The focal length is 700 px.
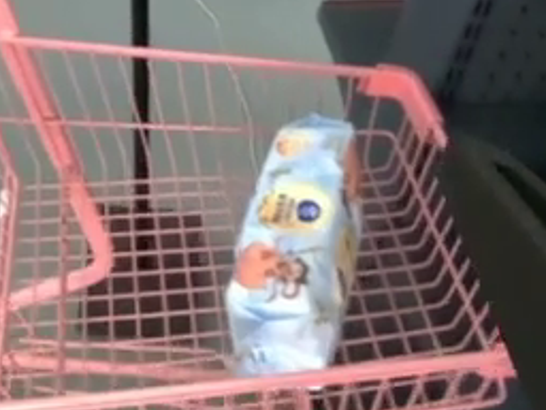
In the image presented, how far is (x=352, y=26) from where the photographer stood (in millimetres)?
1056

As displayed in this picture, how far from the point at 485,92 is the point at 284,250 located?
293mm

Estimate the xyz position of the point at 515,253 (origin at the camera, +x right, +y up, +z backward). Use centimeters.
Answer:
(3.5, -0.7, -11.6)

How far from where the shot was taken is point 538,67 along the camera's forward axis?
0.718m

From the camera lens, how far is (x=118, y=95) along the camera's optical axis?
163.7 centimetres

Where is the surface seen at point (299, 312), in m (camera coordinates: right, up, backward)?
(0.015, -0.077, -0.523)

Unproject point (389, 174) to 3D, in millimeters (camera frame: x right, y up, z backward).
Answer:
(112, 32, -766)

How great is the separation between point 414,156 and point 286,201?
0.570 ft

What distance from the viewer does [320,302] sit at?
54.4 centimetres

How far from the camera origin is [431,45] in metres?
0.708

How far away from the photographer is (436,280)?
26.55 inches

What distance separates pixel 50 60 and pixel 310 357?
53.50 inches

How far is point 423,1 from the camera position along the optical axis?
710 millimetres

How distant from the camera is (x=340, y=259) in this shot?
0.590m

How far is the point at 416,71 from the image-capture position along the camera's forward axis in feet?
2.417
